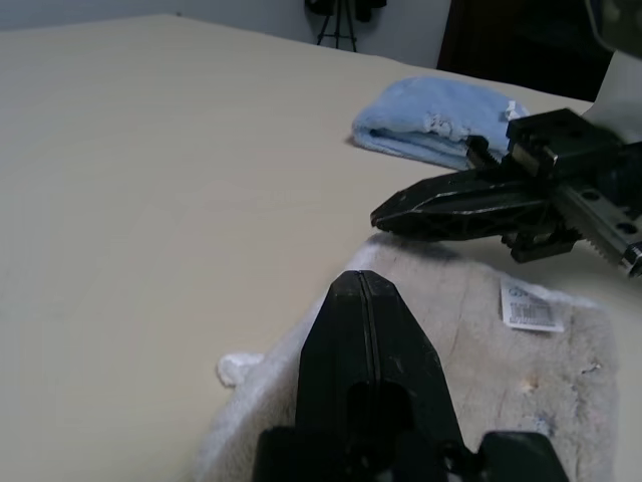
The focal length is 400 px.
Query: Point [80, 78] — depth? (Unit: m) Digits only.
Result: 0.545
Query: How far into the scene is point [371, 440], counting from the camera? (Unit: m) Digits only.
Result: 0.065
Query: I'd like the distance from the camera to point [187, 314]. (Unit: m) Digits only.
Result: 0.220
Query: please estimate depth for point [82, 438]
(Unit: m) Digits only.
Result: 0.163
Query: Point [604, 169] or point [209, 35], which one's closer?
Result: point [604, 169]
Query: Report the depth value at point [170, 33]. (Unit: m) Digits only.
Result: 0.816
